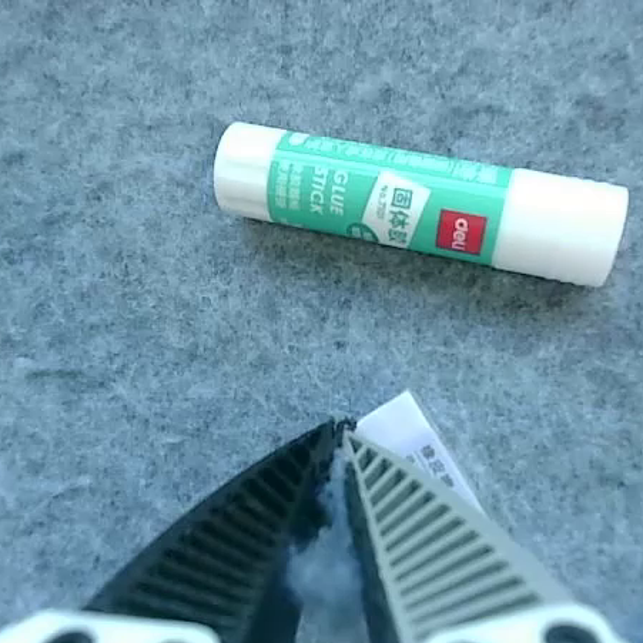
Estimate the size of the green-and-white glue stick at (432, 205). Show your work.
Actual size: about 8.4 cm
Opposite edges: (214, 168), (620, 238)
Apparent size = sqrt((620 - 214)^2 + (238 - 168)^2) = 412 px
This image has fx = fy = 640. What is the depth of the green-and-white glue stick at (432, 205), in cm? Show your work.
Distance = focal length * actual size / apparent size = 640 * 8.4 / 412 = 13.0 cm
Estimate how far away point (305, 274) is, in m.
0.145
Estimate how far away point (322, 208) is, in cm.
13.5
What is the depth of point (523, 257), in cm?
12.8
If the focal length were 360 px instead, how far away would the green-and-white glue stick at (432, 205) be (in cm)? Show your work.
Distance = focal length * actual size / apparent size = 360 * 8.4 / 412 = 7.3 cm
